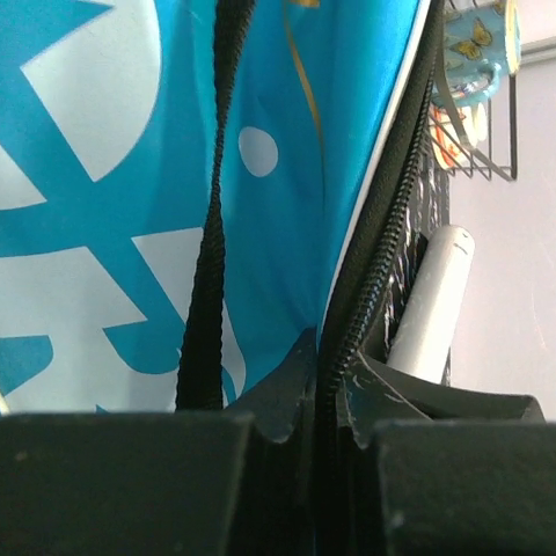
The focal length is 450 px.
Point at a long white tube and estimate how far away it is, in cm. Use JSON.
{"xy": [421, 344], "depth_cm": 51.9}
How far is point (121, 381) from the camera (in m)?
0.21
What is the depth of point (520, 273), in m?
0.79
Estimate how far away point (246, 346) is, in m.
0.16
